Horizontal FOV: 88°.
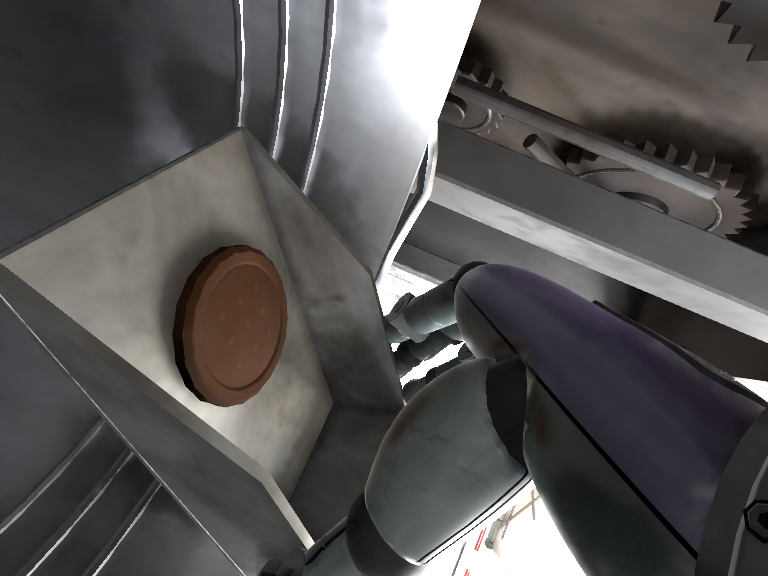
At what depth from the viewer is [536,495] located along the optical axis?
30.088 ft

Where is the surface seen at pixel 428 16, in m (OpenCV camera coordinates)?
(0.017, -0.106, 0.157)

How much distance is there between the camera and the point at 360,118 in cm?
19.7

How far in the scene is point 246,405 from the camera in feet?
0.488

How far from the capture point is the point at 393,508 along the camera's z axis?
8.6 cm

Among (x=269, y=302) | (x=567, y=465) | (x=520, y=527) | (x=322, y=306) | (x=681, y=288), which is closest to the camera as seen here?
(x=567, y=465)

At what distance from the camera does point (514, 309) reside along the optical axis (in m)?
0.093

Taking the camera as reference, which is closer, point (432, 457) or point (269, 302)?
point (432, 457)

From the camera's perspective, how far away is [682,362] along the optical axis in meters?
0.067

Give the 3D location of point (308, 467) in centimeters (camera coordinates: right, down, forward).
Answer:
(-3.6, 8.6, 19.3)

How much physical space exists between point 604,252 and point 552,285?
0.305 m

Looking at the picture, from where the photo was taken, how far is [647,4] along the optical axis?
1.317 feet

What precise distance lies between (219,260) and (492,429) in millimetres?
93

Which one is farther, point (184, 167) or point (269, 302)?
point (269, 302)

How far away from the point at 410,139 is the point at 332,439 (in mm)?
156

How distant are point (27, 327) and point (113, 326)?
0.018 meters

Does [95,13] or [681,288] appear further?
[681,288]

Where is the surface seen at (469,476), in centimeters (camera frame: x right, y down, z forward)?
(1.6, 3.6, 7.7)

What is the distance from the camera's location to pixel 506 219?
0.380 meters

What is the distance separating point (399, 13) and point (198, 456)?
169mm

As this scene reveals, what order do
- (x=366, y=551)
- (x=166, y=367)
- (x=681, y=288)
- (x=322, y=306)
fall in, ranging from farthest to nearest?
(x=681, y=288), (x=322, y=306), (x=166, y=367), (x=366, y=551)

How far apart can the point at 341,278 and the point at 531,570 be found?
10.670 m

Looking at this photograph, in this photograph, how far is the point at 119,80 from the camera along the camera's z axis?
0.663 feet
